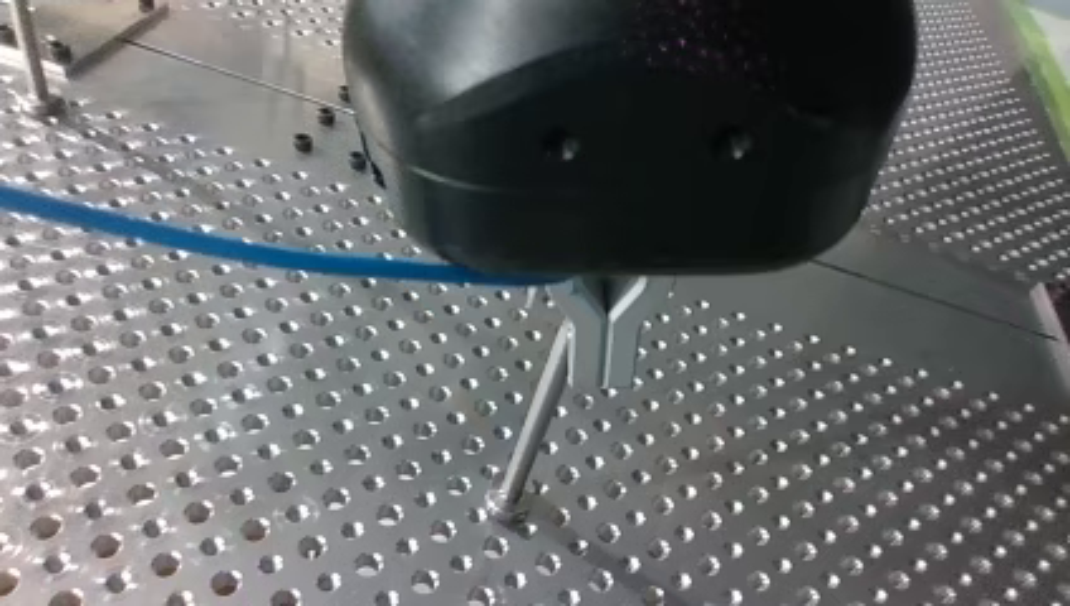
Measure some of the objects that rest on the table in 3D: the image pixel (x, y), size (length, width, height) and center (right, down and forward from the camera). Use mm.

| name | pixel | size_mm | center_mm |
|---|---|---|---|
| metal post | [503, 501] | [12, 9, 92] | [-2, 47, 256] |

